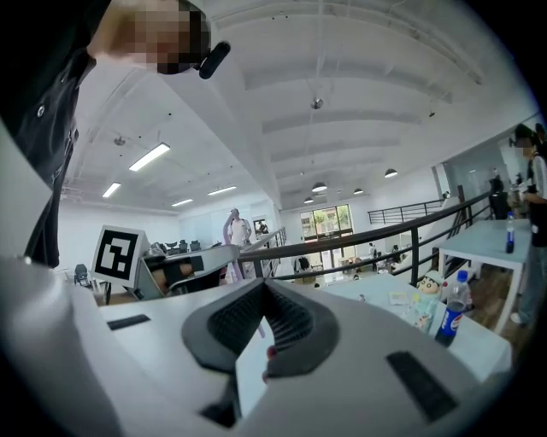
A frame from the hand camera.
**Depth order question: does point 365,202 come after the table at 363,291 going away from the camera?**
yes

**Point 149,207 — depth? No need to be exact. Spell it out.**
four hundred forty-six centimetres

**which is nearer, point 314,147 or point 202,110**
point 202,110

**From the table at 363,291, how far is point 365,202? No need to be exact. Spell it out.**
seven hundred sixty-one centimetres

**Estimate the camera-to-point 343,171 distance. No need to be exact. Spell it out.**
six hundred four centimetres

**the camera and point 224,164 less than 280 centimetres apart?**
no

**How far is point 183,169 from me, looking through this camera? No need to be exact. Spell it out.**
four hundred two centimetres

